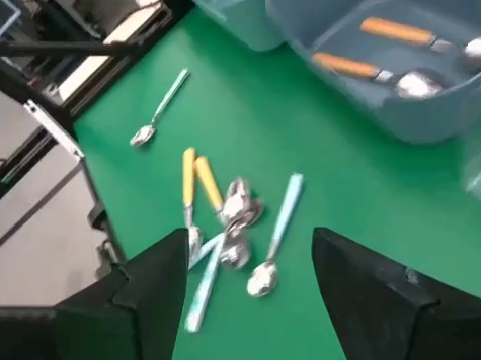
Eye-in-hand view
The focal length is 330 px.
Question: What side-to-side motion aligns the claw with the light-blue handle at pixel [294, 187]? [centimetres] Answer in JSON. Positive means right.
Answer: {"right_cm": 8.4}

Question: How far ahead of the fingertips, in the direction they point, is the light-blue handle at pixel [294, 187]? [centimetres] Answer in JSON.
Answer: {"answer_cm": 28.7}

